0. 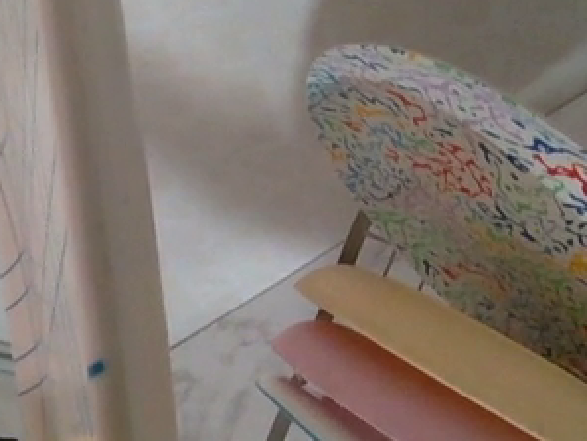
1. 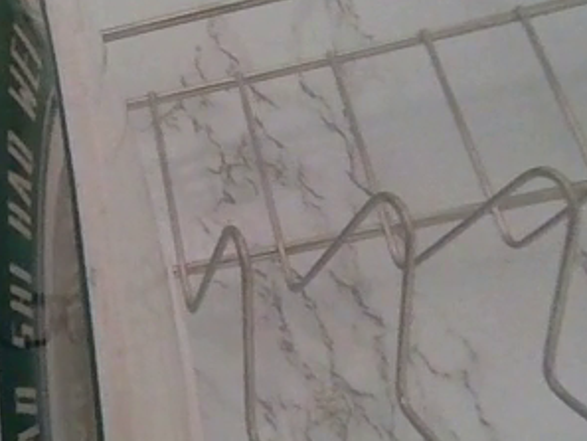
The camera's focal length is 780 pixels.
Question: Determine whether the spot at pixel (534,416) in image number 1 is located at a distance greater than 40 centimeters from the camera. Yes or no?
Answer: No.

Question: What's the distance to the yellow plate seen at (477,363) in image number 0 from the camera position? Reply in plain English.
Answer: From where the picture was taken, the yellow plate seen at (477,363) in image number 0 is about 32.8 centimeters away.

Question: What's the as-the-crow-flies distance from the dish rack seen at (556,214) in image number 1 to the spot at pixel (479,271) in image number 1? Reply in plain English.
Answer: The direct distance between the dish rack seen at (556,214) in image number 1 and the spot at pixel (479,271) in image number 1 works out to 3.1 centimeters.

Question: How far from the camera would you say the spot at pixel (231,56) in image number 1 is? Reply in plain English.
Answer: The camera is separated from the spot at pixel (231,56) in image number 1 by 28.7 centimeters.

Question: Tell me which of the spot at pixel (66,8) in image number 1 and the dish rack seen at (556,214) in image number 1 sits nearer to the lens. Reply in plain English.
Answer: Between the spot at pixel (66,8) in image number 1 and the dish rack seen at (556,214) in image number 1, the one that comes first in depth is the spot at pixel (66,8) in image number 1.

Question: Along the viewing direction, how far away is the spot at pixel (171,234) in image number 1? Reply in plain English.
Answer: The distance from the camera to the spot at pixel (171,234) in image number 1 is 26.0 centimeters.

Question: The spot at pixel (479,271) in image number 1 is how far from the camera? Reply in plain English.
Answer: The camera is separated from the spot at pixel (479,271) in image number 1 by 25.5 centimeters.

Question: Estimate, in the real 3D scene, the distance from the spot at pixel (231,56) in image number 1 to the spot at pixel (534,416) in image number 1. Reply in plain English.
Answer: The 3D distance between the spot at pixel (231,56) in image number 1 and the spot at pixel (534,416) in image number 1 comes to 15.6 centimeters.

